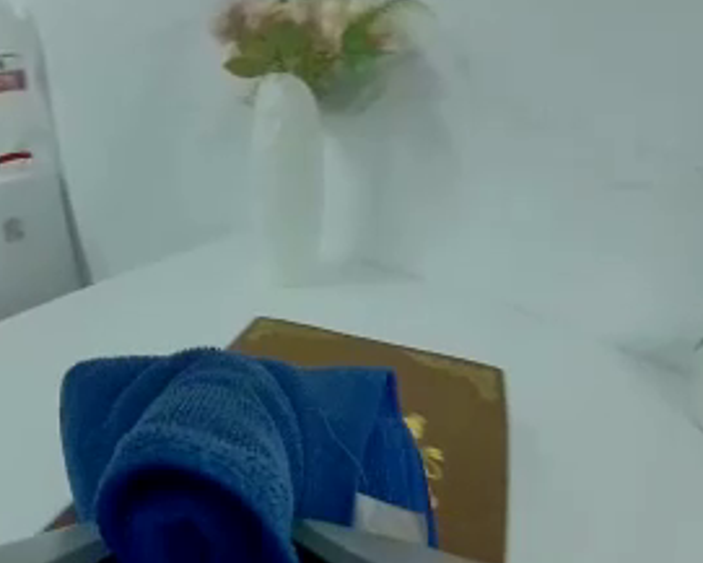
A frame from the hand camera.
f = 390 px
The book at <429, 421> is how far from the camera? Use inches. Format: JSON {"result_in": 7}
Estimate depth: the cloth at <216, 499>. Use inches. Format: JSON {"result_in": 3}
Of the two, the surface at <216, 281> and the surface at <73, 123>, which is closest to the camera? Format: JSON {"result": "surface at <216, 281>"}
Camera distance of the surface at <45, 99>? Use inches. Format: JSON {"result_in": 31}
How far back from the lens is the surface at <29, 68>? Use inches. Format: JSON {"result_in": 30}
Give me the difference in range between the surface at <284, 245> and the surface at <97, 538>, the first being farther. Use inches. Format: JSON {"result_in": 13}
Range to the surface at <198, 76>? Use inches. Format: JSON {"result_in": 20}
